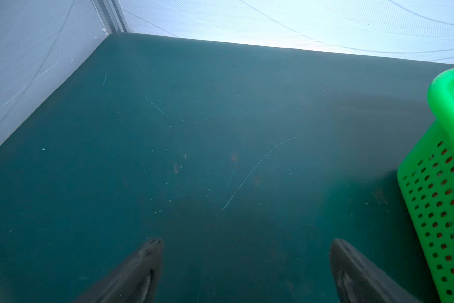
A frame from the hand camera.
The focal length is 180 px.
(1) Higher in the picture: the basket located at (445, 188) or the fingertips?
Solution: the basket located at (445, 188)
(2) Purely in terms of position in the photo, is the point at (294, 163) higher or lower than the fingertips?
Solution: higher
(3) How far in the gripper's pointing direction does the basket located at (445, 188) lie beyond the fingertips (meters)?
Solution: approx. 0.043 meters
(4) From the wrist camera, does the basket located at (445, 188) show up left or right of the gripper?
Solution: right
